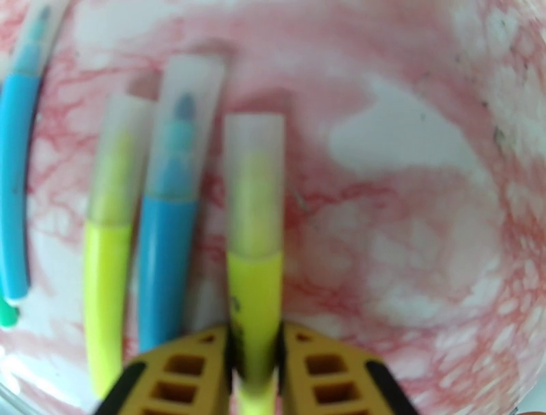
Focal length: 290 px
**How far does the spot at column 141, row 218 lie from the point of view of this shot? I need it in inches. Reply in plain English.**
The spot at column 141, row 218 lies at roughly 3.0 inches from the camera.

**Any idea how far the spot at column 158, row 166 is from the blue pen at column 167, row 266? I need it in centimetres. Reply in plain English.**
The 3D distance between the spot at column 158, row 166 and the blue pen at column 167, row 266 comes to 2.7 centimetres.

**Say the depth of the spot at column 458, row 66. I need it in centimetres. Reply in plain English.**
The range from the camera to the spot at column 458, row 66 is 6.9 centimetres.

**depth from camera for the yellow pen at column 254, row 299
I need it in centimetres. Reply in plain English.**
The yellow pen at column 254, row 299 appears at a camera distance of 7.3 centimetres.

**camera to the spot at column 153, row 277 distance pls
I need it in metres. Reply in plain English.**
Relative to the camera, the spot at column 153, row 277 sits at a depth of 0.074 metres.

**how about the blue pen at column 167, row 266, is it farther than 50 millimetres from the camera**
Yes.

